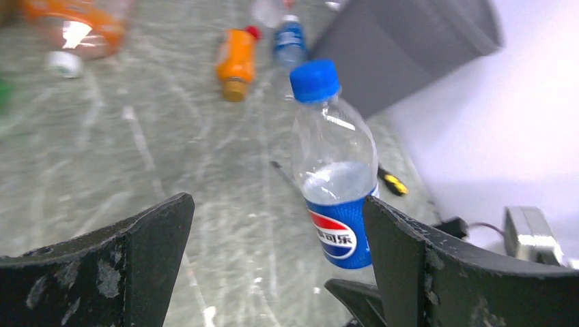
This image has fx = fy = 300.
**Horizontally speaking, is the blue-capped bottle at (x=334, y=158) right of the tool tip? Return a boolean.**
true

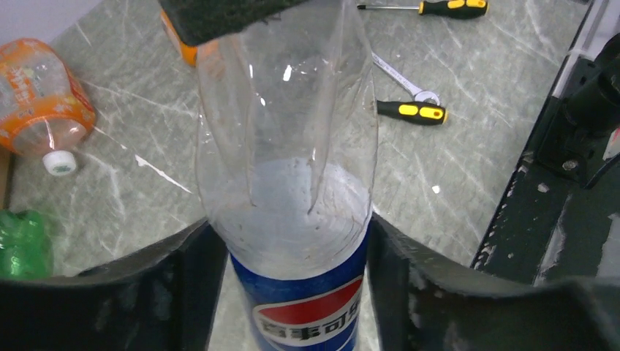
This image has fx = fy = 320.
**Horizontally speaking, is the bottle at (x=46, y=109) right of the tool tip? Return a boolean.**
false

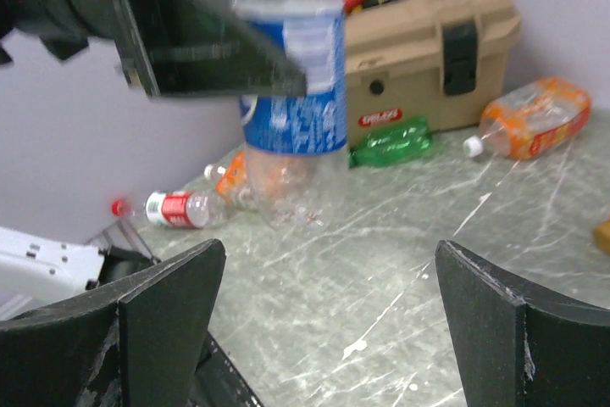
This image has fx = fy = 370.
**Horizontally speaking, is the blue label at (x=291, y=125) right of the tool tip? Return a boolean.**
false

